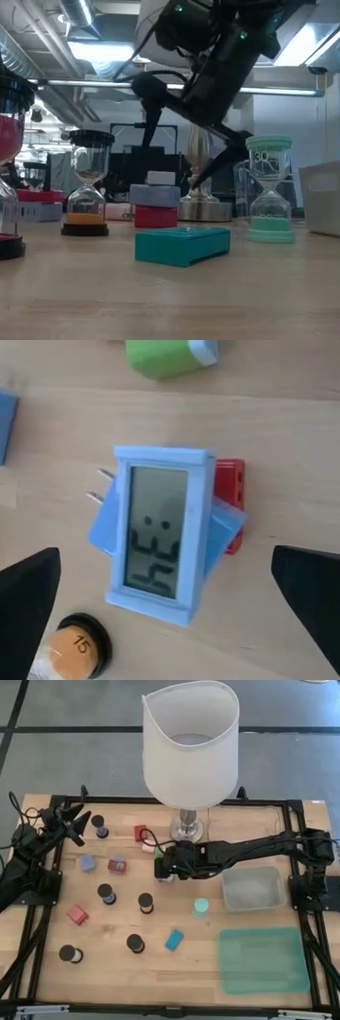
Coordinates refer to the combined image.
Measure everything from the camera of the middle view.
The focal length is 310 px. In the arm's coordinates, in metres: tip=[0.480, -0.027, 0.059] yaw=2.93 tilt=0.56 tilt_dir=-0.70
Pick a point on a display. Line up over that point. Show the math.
Display: at (157, 533)
Where the gripper would land: (173, 560)
Gap right in the picture ~ -0.006 m
Gap up in the picture ~ 0.010 m
Picture right, in the arm's axes = (cos(yaw), sin(yaw)) = (cos(2.93), sin(2.93)) = (-0.978, 0.210)
Picture up, in the arm's axes = (-sin(yaw), cos(yaw)) = (-0.210, -0.978)
Move = gap right * picture right + gap up * picture up = -0.006 * (-0.978, 0.210) + 0.010 * (-0.210, -0.978) = (0.004, -0.011) m
Target = tip + move = (0.480, -0.027) + (0.004, -0.011) = (0.484, -0.038) m
Distance to move = sqrt(0.004**2 + (-0.011)**2) = 0.012 m
Lined up before the move (within 0.02 m)? 0.012 < 0.02, so yes
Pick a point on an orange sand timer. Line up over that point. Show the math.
Orange sand timer: at (76, 642)
Where the gripper would land: (173, 560)
Gap right in the picture ~ -0.085 m
Gap up in the picture ~ -0.077 m
Picture right, in the arm's axes = (cos(yaw), sin(yaw)) = (cos(2.93), sin(2.93)) = (-0.978, 0.210)
Picture up, in the arm's axes = (-sin(yaw), cos(yaw)) = (-0.210, -0.978)
Move = gap right * picture right + gap up * picture up = -0.085 * (-0.978, 0.210) + (-0.077) * (-0.210, -0.978) = (0.099, 0.057) m
Target = tip + move = (0.480, -0.027) + (0.099, 0.057) = (0.579, 0.030) m
Distance to move = sqrt(0.099**2 + 0.057**2) = 0.114 m
Lined up before the move (within 0.02 m)? 0.114 >= 0.02, so no
